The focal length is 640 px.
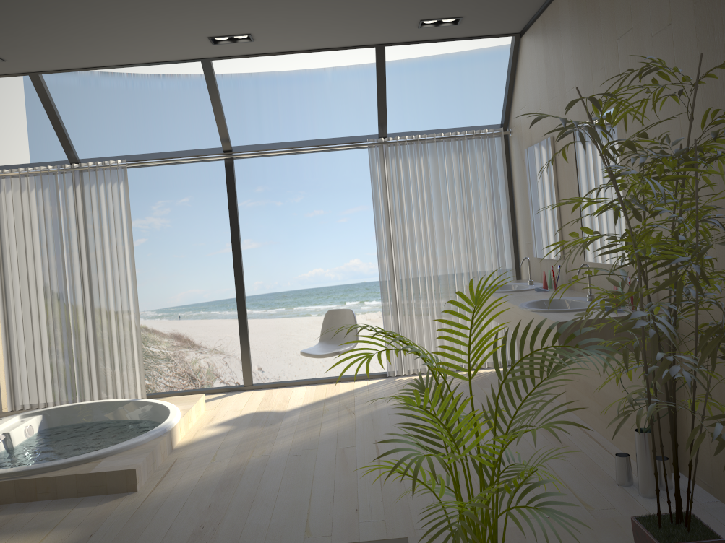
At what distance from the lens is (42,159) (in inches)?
537

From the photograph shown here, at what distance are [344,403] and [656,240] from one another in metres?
3.36

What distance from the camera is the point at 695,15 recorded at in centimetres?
256

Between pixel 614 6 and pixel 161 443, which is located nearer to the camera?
pixel 614 6

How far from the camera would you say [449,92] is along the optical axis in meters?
15.4

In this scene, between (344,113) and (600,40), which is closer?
(600,40)

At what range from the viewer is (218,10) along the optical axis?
391 cm

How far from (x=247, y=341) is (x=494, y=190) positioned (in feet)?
8.34

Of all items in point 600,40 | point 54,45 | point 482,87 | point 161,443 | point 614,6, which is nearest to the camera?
point 614,6

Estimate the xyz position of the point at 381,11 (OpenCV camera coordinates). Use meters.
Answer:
(0.13, -1.74, 4.17)

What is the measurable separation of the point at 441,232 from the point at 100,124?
11451mm

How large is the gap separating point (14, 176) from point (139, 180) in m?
9.72

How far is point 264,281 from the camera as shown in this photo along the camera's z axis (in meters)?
15.8

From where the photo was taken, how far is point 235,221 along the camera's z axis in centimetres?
563

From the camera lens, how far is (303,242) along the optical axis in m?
15.9

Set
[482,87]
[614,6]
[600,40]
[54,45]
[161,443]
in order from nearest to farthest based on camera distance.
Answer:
[614,6] < [600,40] < [161,443] < [54,45] < [482,87]

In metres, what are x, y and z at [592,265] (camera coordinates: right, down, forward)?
(1.43, -0.04, 3.98)

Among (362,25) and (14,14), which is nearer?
(14,14)

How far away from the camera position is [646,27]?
2.97 metres

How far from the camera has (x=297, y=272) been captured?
52.2 ft

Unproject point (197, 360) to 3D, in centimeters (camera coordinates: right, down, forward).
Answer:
(-395, 213, 1547)

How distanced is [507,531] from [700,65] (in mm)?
1926

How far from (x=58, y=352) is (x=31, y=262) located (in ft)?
2.67
